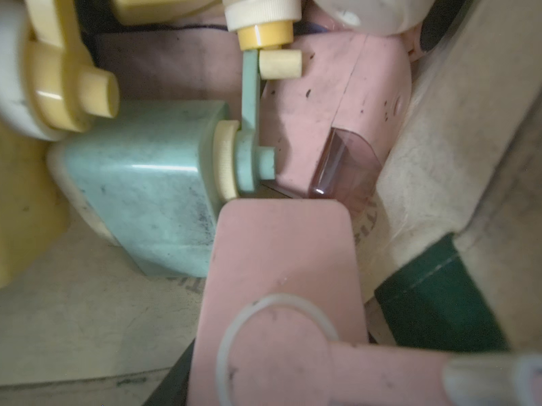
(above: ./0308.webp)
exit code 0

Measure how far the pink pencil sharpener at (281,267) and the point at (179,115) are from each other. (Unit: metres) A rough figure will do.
Roughly 0.06 m.
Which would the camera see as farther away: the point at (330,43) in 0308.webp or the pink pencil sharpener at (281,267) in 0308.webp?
The point at (330,43) in 0308.webp.
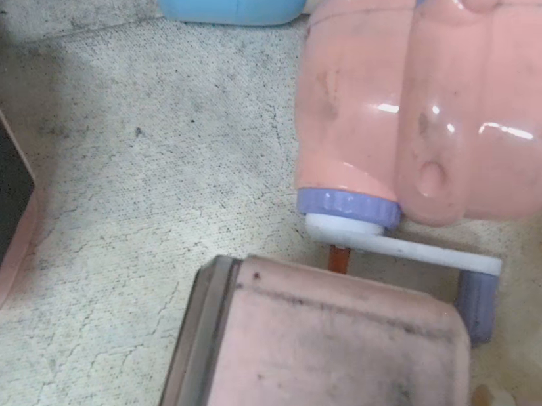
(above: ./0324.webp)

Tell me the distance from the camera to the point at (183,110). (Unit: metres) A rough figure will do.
Roughly 0.17 m.
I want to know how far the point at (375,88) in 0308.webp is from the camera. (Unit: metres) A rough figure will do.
Roughly 0.10 m.
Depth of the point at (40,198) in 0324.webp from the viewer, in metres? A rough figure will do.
Roughly 0.16 m.
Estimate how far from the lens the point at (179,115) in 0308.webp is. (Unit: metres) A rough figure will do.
Roughly 0.08 m.
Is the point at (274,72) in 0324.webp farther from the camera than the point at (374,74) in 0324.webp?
Yep.
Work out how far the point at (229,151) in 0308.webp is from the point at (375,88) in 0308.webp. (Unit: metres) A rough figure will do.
Roughly 0.06 m.
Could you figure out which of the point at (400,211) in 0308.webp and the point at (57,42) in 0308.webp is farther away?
The point at (400,211) in 0308.webp.
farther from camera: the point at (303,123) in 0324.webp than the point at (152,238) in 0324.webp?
Nope.
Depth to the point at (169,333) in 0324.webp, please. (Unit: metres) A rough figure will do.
Roughly 0.15 m.
